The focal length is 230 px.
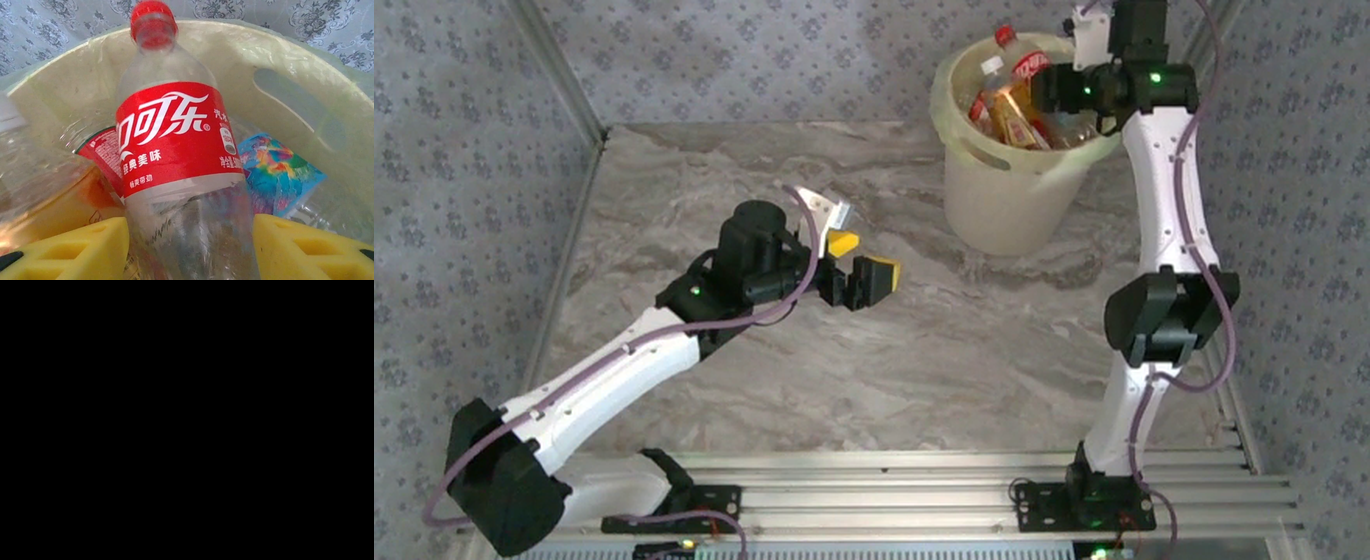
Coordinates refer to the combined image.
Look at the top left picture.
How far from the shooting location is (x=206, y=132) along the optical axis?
11.3cm

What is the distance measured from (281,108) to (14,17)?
1.442 feet

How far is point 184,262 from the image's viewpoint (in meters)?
0.094

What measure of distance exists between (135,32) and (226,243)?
0.134 metres

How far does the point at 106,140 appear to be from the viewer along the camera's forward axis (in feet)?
0.587

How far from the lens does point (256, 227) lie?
8.9 centimetres

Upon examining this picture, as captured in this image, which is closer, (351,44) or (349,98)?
(349,98)

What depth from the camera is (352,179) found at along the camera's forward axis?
14.0 cm

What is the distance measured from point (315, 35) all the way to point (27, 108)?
12.47 inches

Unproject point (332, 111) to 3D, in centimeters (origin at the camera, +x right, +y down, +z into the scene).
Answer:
(9.4, -1.9, 14.8)

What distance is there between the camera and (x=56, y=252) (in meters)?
0.069

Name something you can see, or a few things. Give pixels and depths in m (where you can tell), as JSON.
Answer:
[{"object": "clear cola bottle", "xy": [170, 134]}, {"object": "amber bottle", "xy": [53, 193]}, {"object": "blue multicoloured label", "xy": [278, 169], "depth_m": 0.134}, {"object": "bin", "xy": [280, 47], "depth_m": 0.156}]

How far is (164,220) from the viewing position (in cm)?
9.7

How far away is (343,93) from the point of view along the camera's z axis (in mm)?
135

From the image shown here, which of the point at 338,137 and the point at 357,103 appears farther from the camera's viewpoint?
the point at 338,137

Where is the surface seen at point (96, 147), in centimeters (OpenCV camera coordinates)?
(-7.1, 0.5, 17.6)

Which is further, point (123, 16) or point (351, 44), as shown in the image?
point (123, 16)

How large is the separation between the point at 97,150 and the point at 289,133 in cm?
16.0
